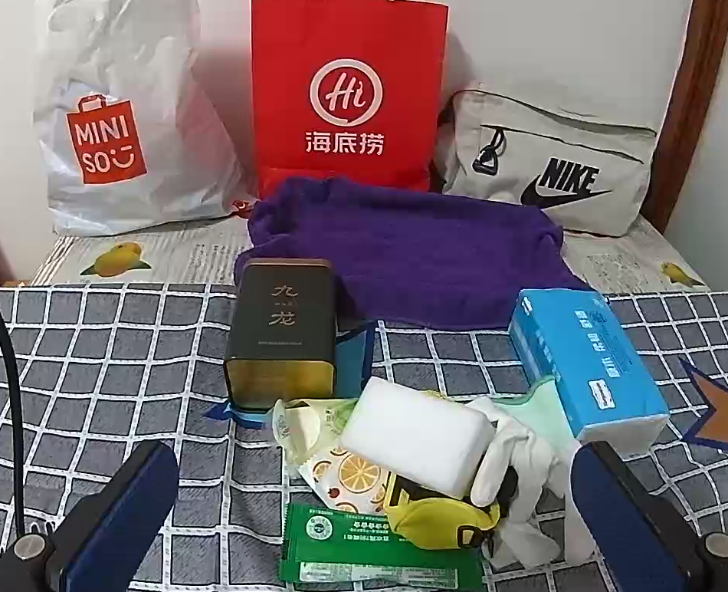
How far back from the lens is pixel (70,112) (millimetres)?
It's 411 millimetres away.

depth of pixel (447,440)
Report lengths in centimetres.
The camera is 25.6 centimetres from pixel (447,440).

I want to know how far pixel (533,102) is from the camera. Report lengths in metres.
About 0.568 metres from the camera.

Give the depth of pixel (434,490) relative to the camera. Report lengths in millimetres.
The camera is 254 millimetres from pixel (434,490).

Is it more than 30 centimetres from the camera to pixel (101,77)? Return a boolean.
True

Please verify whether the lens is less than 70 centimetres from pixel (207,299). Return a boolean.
True

